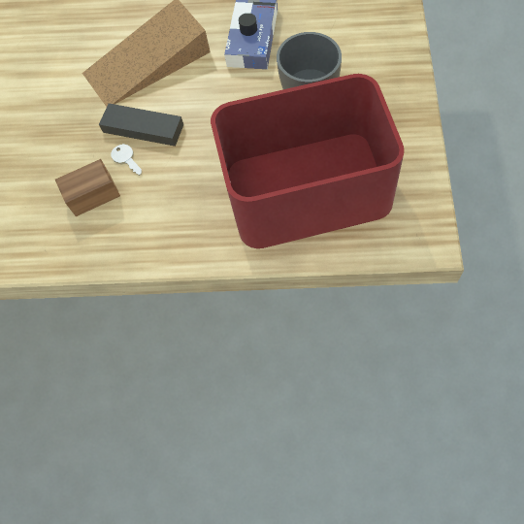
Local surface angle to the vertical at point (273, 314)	90°
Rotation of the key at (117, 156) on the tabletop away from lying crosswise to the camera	42°
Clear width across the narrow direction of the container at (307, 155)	8.4 centimetres
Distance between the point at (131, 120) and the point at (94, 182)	7.7 centimetres
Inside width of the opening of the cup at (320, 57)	5.2 centimetres
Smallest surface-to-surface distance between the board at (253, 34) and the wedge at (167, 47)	1.9 centimetres
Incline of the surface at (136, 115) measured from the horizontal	0°
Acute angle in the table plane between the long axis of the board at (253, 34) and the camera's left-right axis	82°
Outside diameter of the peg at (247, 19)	1.7 centimetres
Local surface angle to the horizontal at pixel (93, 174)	0°
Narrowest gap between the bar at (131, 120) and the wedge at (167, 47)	0.6 centimetres
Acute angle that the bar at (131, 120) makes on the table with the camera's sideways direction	15°
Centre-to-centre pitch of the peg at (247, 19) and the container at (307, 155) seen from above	17.8 centimetres
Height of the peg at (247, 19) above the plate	1.2 centimetres
